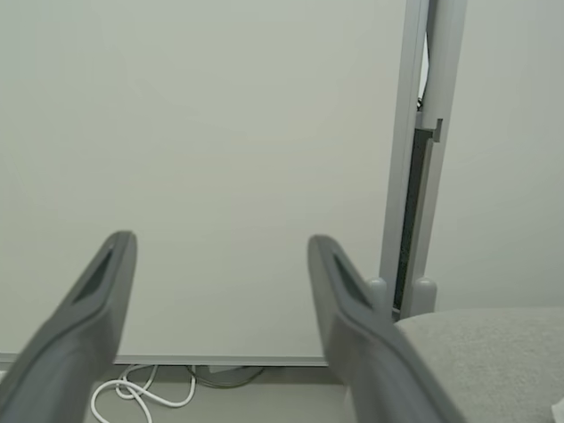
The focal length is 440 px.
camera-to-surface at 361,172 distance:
27.2 inches
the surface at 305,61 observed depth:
24.7 inches
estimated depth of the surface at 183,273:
28.9 inches
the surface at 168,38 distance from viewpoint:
23.8 inches
